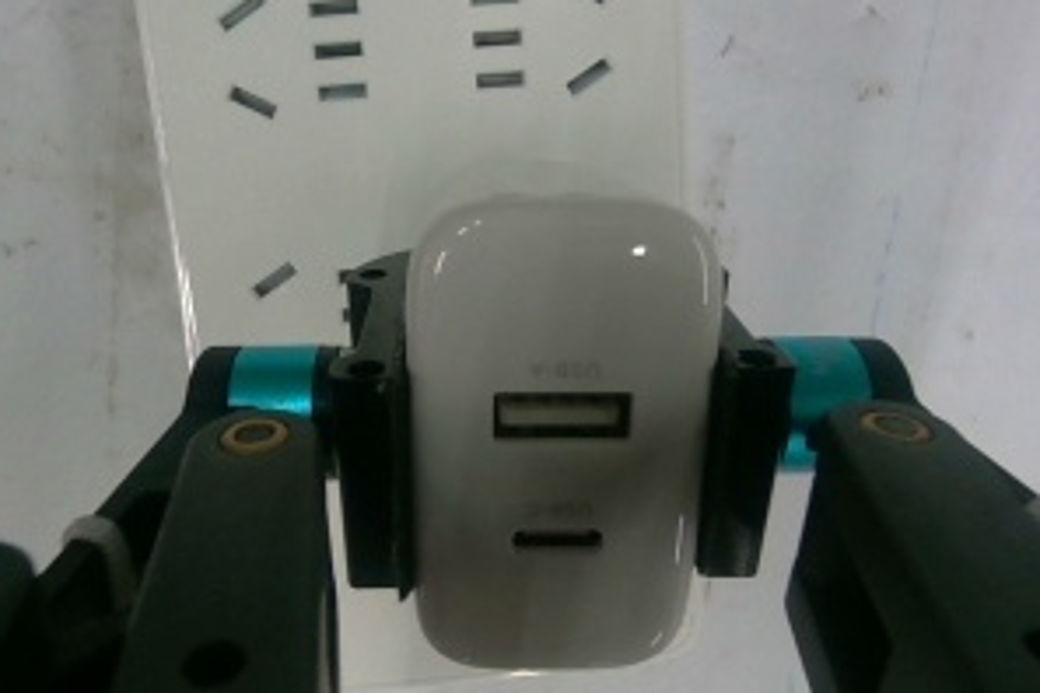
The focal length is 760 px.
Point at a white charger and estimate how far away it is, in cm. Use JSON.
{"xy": [555, 446], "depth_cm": 9.0}
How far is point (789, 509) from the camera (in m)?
0.17
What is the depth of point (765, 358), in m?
0.09
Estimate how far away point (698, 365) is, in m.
0.09
